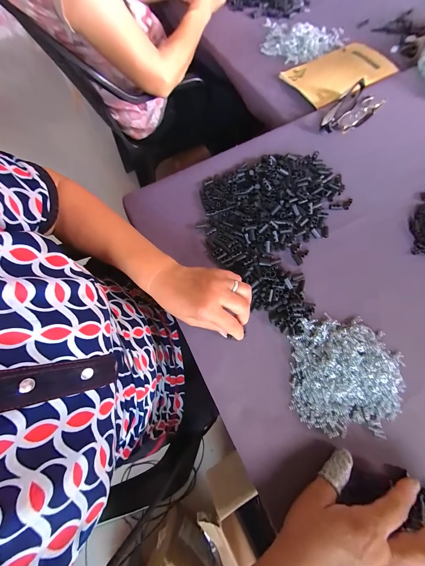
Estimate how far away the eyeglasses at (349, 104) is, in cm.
41.2
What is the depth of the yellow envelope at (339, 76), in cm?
47.0
